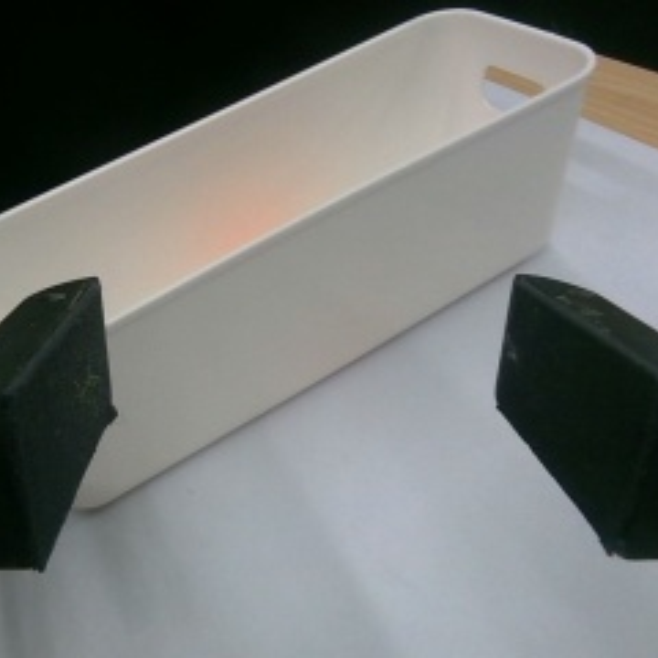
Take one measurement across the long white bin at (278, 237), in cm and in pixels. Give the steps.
Actual size ≈ 12.6 cm
Edges: (206, 120), (331, 370)
Size in the image = sqrt((331 - 206)^2 + (370 - 120)^2) = 280 px
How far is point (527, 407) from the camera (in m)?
0.096
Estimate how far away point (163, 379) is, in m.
0.219
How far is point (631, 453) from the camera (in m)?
0.075
